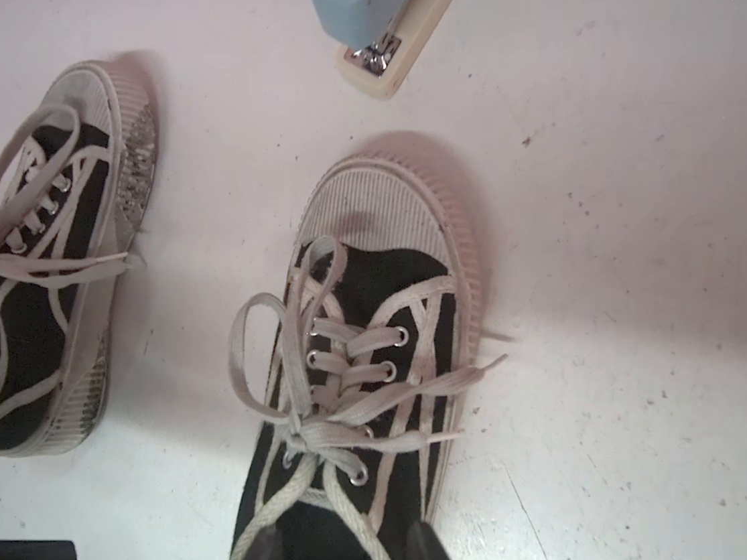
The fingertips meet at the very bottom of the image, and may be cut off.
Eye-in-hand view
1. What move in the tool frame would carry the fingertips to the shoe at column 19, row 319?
19.0 cm left / 3.9 cm down / 15.9 cm forward.
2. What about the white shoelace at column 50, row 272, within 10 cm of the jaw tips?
Nope.
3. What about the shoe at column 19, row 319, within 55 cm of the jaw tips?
Yep.
